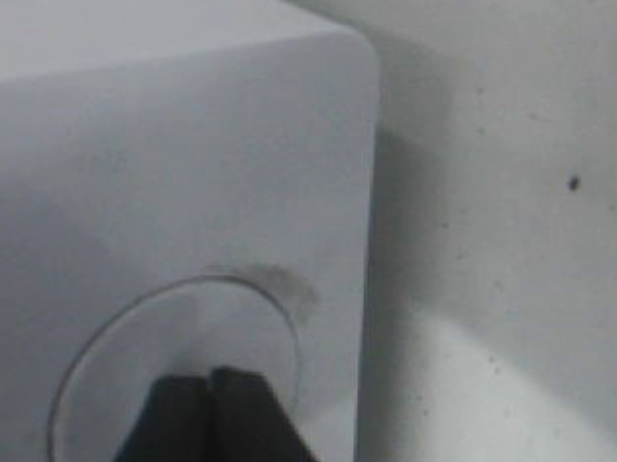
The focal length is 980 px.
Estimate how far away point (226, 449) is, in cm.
9.6
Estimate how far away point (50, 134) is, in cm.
10.7
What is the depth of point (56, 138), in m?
0.11
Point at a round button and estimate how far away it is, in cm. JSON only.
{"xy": [148, 350], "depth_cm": 12.1}
